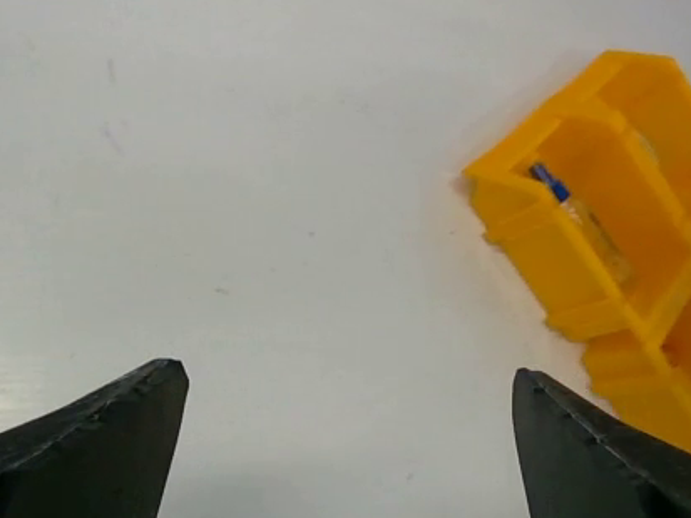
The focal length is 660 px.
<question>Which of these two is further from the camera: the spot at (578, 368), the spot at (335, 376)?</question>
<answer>spot at (578, 368)</answer>
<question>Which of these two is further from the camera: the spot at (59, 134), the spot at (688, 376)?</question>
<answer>spot at (688, 376)</answer>
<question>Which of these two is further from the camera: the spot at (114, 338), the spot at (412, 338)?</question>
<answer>spot at (412, 338)</answer>
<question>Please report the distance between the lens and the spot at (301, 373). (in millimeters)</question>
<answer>422</answer>
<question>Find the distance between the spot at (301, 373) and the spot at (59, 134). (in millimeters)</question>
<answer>203</answer>
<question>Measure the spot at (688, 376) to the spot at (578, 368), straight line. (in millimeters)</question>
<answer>141</answer>
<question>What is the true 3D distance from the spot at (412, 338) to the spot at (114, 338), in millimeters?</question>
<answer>203</answer>
